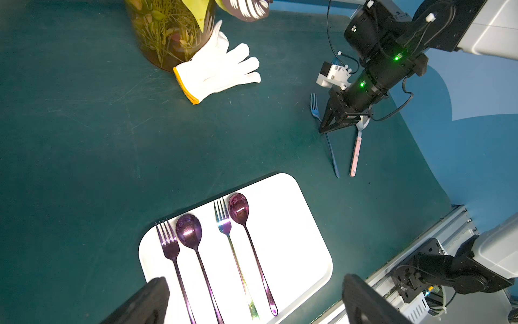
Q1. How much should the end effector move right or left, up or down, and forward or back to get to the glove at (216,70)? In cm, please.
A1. Estimate: 8.0 centimetres to the left, 9.8 centimetres up and 36.3 centimetres forward.

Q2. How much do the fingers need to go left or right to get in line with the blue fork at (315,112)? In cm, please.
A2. 15.4 centimetres to the right or so.

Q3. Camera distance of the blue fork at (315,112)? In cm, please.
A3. Approximately 46.2 centimetres.

